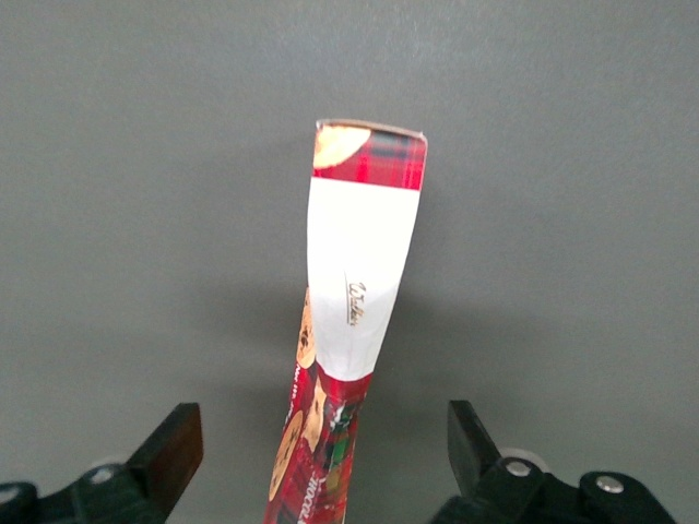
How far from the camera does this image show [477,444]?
116 mm

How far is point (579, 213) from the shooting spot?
0.226 meters

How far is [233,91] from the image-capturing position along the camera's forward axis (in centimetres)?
22.3

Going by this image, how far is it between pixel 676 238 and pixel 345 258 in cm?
19.2

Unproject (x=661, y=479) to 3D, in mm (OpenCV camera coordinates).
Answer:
(190, 131, 260)

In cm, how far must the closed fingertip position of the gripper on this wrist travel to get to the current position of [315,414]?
2.0

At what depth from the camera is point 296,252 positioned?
0.789 feet

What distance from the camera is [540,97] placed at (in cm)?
21.4

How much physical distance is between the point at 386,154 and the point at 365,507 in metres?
0.240

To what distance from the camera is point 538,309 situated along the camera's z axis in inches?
9.47

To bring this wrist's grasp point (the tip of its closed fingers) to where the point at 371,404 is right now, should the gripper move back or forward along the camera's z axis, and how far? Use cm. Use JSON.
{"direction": "forward", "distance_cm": 9.8}

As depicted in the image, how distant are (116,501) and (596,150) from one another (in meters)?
0.246

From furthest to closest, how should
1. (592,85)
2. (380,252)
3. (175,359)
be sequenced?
(175,359), (592,85), (380,252)

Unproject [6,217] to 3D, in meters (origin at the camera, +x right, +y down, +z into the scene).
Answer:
(-0.202, -0.029, 0.246)

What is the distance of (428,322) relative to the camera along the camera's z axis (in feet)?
0.809

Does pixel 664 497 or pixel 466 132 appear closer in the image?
pixel 466 132

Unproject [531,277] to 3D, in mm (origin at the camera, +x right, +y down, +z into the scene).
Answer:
(100, 6, 237)

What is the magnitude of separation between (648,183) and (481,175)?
0.087 m

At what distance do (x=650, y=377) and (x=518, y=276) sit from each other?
101 mm

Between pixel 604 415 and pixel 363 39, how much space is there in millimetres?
254

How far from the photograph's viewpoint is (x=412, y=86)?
0.712 feet

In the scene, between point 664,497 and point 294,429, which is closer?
point 294,429

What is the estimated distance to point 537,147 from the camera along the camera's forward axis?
0.721 feet

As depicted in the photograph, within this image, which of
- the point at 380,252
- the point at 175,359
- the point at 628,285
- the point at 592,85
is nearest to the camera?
the point at 380,252

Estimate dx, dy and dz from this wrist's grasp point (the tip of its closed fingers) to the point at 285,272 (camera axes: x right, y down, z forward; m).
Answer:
(-0.026, -0.050, 0.080)

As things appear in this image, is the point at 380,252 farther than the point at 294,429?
No

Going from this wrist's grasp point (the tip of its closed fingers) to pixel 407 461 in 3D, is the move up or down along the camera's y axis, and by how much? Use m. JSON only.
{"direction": "down", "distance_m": 0.071}
